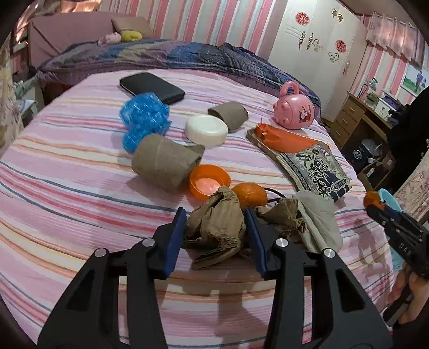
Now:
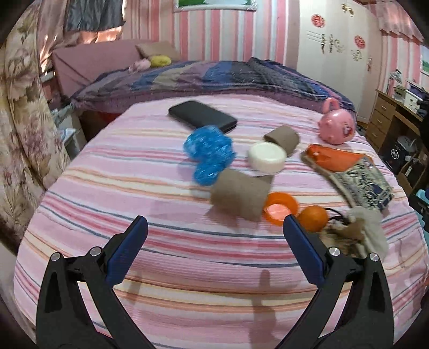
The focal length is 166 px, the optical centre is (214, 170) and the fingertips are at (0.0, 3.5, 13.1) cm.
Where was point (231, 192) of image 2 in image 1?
[151, 158]
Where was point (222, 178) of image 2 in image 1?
[144, 143]
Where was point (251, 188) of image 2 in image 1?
[173, 155]
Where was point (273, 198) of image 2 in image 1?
[203, 171]
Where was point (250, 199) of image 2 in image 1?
[169, 167]
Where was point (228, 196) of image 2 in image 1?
[148, 163]
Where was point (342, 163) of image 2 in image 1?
[293, 145]
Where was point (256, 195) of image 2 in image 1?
[177, 163]
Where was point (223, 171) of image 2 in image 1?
[147, 136]
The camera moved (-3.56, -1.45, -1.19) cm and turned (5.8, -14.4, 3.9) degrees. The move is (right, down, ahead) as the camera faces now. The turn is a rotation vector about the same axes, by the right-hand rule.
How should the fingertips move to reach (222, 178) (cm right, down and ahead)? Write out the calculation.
Same point in image 1: (144, 143)
Lens distortion: too large to triangulate
Depth by eye ≈ 16.6 cm
Right of the camera = (x − centre x) × depth ÷ focal length = (222 − 214) × 16.6 ÷ 166 = 0.8 cm
Down from the camera = (y − centre y) × depth ÷ focal length = (178 − 170) × 16.6 ÷ 166 = 0.8 cm
From the fingertips = (right, down, depth) − fingertips = (0.8, 0.8, 16.6) − (0.0, 3.5, 13.1) = (0.8, -2.7, 3.5) cm
Would closing now pinch that exact spot? no
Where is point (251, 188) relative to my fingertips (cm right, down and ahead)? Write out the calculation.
Same point in image 1: (173, 155)
Lens distortion: small
With the camera's turn undone = (173, 155) rotated by (-5.8, 14.4, -3.9) degrees = (215, 173)
Parallax in x = 215 − 251 = -36 px
Pixels from centre = 215 − 214 = 1 px
Depth = (focal length × move right − pixels from centre × move ahead) ÷ parallax = (166 × (-3.56) − 1 × (-1.19)) ÷ (-36) = (-590.96 − (-1.19)) ÷ (-36) = -589.77 ÷ (-36) = 16.4 cm
Right of the camera = (x − centre x) × depth ÷ focal length = (251 − 214) × 16.4 ÷ 166 = 3.7 cm
Down from the camera = (y − centre y) × depth ÷ focal length = (188 − 170) × 16.4 ÷ 166 = 1.8 cm
From the fingertips = (right, down, depth) − fingertips = (3.7, 1.8, 16.4) − (0.0, 3.5, 13.1) = (3.7, -1.7, 3.3) cm
Would closing now pinch that exact spot? no
